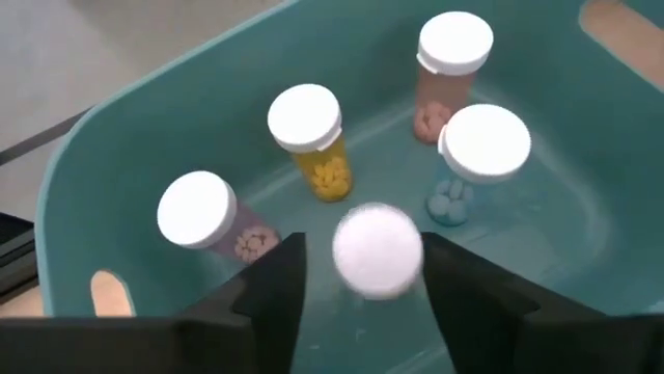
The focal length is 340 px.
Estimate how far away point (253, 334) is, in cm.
5.9
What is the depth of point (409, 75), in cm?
17.0
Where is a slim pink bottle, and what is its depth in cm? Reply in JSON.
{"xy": [454, 34], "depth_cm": 12.2}
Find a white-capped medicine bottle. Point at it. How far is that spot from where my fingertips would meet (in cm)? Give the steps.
Where the fingertips would meet: at (366, 249), depth ≈ 11.0 cm
White-capped medicine bottle: at (205, 221), depth ≈ 10.9 cm
Ahead = object depth - fingertip depth = 10.9 - 11.0 = -0.1 cm
Right of the fingertips ≈ -5.2 cm
Down from the fingertips ≈ -0.9 cm
Distance = √(ahead² + right² + down²) = √((-0.1)² + (-5.2)² + (-0.9)²) = 5.3 cm
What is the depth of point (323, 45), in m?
0.136
